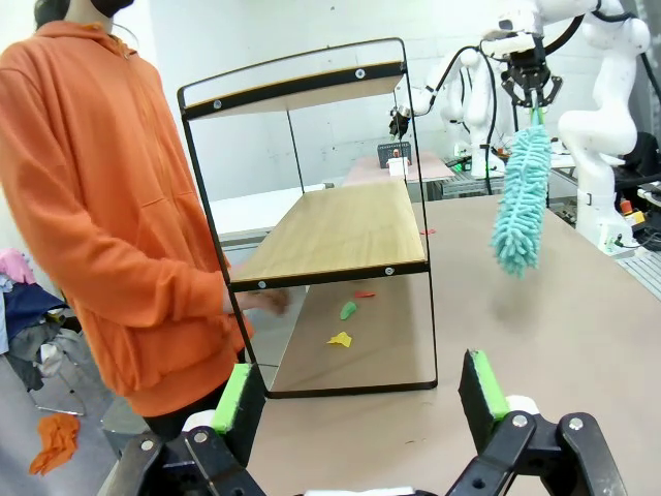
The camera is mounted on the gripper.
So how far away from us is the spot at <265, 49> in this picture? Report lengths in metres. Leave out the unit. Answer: 3.233
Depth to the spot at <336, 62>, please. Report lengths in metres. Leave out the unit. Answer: 0.284
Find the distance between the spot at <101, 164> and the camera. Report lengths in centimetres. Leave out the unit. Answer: 42.1
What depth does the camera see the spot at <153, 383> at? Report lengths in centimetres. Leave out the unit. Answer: 48.8
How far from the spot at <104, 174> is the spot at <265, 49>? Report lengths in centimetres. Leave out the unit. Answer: 339.6
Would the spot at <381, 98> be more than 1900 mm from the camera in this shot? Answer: yes
